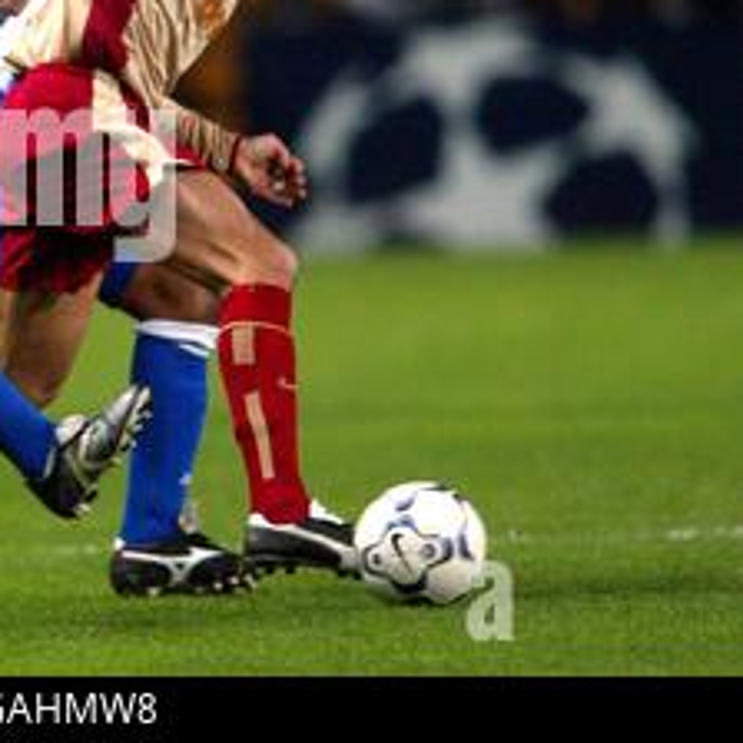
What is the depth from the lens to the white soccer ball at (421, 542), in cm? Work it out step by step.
Edge pixels: (353, 542), (488, 542)
True size across the line of sight ≈ 29.0 cm
Apparent size = 488 - 353 = 135 px
Focal length ≈ 6870 px
Distance = focal length · true size / apparent size = 6870 · 29.0 / 135 = 1475.8 cm
